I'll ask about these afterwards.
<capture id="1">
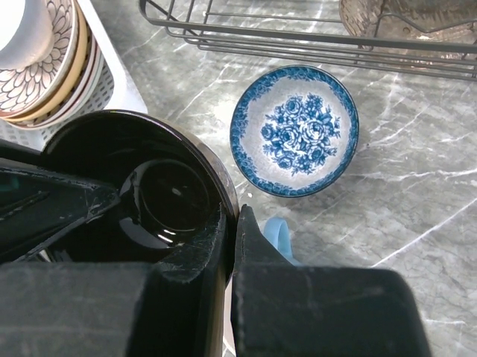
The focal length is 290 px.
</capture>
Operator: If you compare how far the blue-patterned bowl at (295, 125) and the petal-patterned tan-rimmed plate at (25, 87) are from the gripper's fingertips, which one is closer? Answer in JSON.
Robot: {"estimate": "blue-patterned bowl"}
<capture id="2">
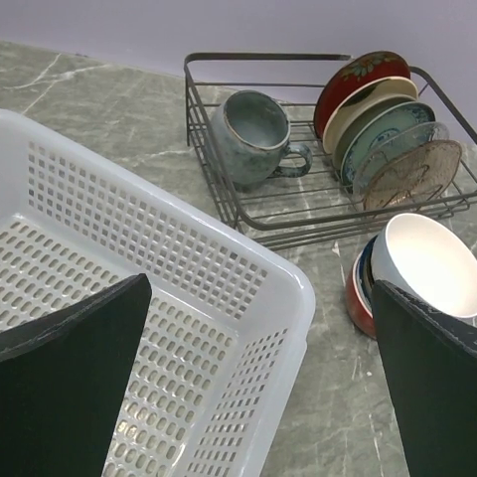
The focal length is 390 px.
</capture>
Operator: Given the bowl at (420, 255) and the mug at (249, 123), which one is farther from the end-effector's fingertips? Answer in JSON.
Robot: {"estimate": "mug"}
